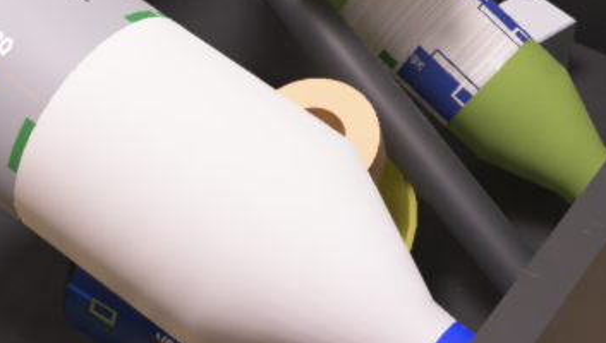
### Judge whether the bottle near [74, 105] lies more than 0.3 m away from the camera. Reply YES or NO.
YES

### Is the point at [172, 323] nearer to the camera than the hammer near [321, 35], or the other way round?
The point at [172, 323]

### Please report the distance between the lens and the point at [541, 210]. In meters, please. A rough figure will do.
0.65 m

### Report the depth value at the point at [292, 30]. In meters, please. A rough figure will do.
0.60 m

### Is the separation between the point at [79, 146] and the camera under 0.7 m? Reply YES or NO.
YES

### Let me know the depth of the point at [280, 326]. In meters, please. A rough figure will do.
0.39 m

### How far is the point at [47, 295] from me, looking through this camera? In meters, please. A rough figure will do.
0.62 m

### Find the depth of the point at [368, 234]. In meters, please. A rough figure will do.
0.40 m

